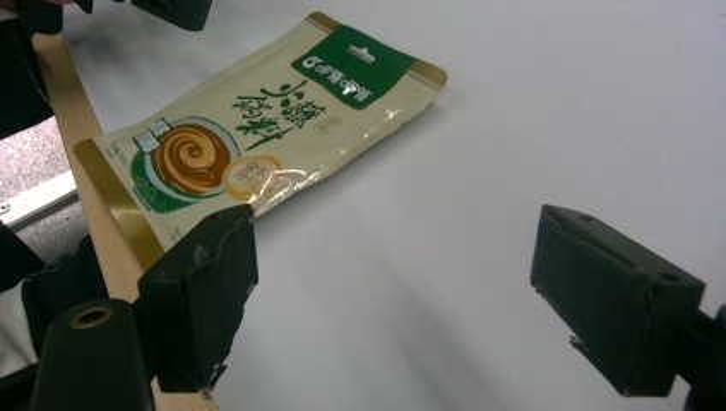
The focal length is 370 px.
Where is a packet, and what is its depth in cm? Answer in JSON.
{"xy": [278, 120], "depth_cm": 21.1}
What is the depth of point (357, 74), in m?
0.227
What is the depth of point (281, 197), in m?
0.182
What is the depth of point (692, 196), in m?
0.177
